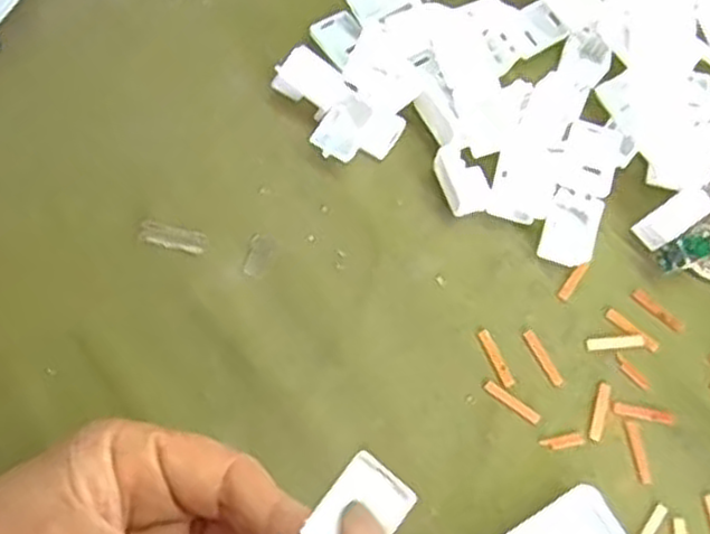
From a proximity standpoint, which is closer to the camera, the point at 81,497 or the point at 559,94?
the point at 81,497

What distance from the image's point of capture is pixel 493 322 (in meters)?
0.312

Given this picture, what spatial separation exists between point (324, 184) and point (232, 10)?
90 millimetres

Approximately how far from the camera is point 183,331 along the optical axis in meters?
0.297

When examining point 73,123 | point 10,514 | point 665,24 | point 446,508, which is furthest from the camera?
point 665,24

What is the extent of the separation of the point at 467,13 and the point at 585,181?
8.6 centimetres

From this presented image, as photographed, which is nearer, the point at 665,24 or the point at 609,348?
the point at 609,348

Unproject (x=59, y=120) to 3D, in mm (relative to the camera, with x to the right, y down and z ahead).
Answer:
(-117, -58, 319)

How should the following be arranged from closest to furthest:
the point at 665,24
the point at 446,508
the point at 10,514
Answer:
the point at 10,514 < the point at 446,508 < the point at 665,24

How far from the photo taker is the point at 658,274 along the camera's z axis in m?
0.331

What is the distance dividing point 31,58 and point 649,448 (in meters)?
0.281

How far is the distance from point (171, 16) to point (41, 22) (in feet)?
0.175

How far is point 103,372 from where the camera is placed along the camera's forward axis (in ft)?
0.951

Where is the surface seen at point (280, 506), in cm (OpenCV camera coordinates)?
(-2.0, 6.5, 22.3)

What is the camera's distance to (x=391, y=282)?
31.3cm

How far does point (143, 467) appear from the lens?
228 millimetres

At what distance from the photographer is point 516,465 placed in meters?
0.297

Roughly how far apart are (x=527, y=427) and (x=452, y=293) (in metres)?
0.055

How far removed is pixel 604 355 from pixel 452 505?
8.1 cm

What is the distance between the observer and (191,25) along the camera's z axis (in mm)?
343

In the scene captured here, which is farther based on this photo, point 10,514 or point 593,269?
point 593,269

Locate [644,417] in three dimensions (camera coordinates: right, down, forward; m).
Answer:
(0.105, 0.054, 0.308)

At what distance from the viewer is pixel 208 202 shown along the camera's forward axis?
1.038ft
